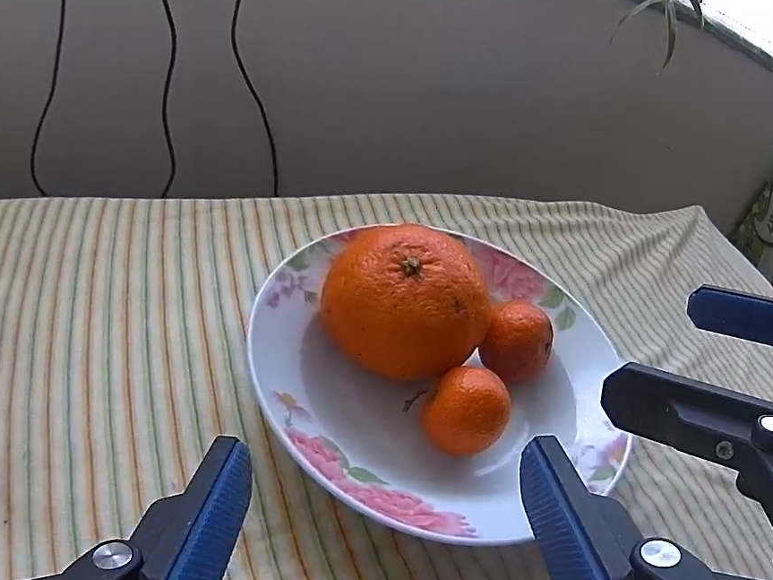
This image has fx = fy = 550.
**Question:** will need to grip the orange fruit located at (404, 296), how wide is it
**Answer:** 72 mm

